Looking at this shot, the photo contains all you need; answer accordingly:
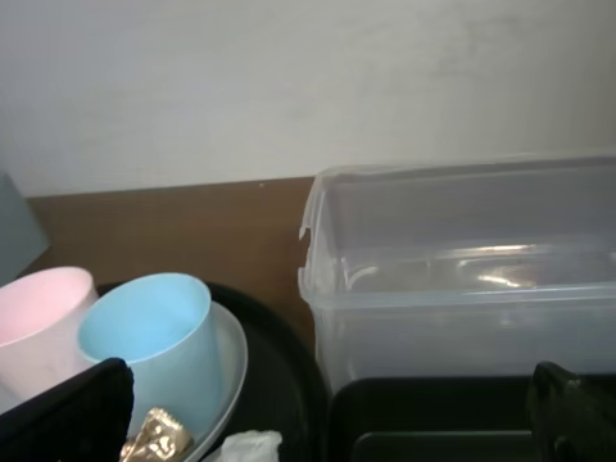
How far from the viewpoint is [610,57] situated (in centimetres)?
50.9

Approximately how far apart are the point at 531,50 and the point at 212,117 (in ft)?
1.435

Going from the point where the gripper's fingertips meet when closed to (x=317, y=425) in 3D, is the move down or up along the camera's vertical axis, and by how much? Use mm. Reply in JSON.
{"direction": "down", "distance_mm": 87}

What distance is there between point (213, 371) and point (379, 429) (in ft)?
0.360

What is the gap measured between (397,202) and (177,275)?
213 mm

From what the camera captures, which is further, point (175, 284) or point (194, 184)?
point (194, 184)

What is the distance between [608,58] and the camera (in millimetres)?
510

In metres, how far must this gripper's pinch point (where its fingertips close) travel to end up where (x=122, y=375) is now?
0.045

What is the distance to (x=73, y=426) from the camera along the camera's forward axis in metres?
0.077

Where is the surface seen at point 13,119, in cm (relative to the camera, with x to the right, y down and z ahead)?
(-43.8, -16.5, 63.5)

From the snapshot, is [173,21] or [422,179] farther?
[173,21]

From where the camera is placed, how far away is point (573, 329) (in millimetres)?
229

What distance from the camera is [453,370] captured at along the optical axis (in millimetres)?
265

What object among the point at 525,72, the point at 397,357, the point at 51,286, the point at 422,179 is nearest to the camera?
the point at 397,357

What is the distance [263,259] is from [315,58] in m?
0.283

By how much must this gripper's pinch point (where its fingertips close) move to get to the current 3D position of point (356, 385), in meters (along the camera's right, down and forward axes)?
(0.024, 0.056, 0.148)

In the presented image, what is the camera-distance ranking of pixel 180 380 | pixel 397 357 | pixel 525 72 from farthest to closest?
pixel 525 72 > pixel 397 357 > pixel 180 380

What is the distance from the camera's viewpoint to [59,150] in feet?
2.141

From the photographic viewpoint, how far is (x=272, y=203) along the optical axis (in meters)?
0.567

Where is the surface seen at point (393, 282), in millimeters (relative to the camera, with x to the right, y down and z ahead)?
(79, 48, 381)

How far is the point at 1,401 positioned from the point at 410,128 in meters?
0.530

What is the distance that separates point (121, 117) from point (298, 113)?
260mm

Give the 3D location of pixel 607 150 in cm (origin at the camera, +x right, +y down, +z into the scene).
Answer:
(26.4, -7.1, 35.1)

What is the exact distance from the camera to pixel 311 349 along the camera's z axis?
331 millimetres

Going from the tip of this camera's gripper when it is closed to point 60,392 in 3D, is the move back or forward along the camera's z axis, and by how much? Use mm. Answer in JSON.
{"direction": "back", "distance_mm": 18}

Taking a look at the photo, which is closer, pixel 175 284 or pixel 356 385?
pixel 356 385

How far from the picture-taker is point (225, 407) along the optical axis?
0.279 metres
